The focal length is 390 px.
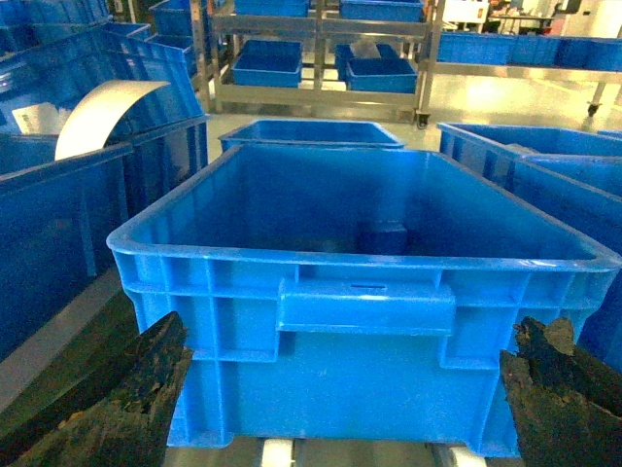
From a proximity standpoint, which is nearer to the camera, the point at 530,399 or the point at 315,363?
the point at 530,399

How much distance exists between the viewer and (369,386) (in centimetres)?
27.2

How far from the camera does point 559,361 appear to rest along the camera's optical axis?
0.082 m

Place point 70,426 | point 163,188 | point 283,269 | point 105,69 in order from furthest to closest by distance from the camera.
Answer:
point 163,188 → point 105,69 → point 283,269 → point 70,426

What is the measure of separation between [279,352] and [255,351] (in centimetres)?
1.6

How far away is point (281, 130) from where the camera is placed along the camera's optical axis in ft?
3.349

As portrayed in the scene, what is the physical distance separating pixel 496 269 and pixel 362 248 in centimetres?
39.6

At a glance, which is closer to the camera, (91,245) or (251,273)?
(251,273)

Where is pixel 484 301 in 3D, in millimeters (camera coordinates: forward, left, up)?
(239, -100, -36)

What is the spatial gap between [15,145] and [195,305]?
1.870ft

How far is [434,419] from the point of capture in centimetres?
28.7

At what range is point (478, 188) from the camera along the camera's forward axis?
1.424 ft

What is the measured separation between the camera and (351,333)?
25.2cm

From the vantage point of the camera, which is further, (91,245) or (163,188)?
(163,188)

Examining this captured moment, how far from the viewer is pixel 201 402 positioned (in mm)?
275

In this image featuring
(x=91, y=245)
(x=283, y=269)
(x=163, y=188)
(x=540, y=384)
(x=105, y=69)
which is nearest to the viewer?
(x=540, y=384)

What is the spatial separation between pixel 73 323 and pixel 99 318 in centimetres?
2.6

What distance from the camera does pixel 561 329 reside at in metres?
0.088

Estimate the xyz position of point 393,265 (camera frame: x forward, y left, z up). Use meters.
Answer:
(0.224, -0.041, -0.013)

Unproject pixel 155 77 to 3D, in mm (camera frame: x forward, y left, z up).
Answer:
(775, 328, 329)

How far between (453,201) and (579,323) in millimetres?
273

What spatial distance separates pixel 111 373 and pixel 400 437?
0.272 metres

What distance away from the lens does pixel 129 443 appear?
7.5cm
